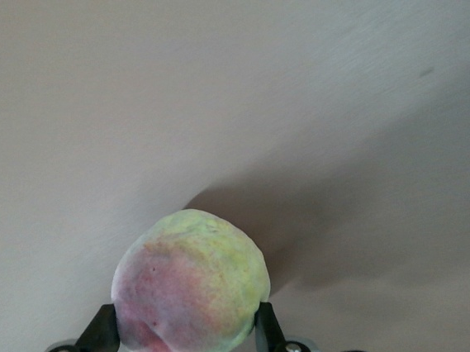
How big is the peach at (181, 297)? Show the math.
Actual size: about 7.3 cm
Endpoints: (129, 350), (245, 235)
Size in pixels = sqrt((245 - 129)^2 + (350 - 235)^2) = 163 px
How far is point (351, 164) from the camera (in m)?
0.16
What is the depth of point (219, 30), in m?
0.16
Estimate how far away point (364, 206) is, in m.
0.16
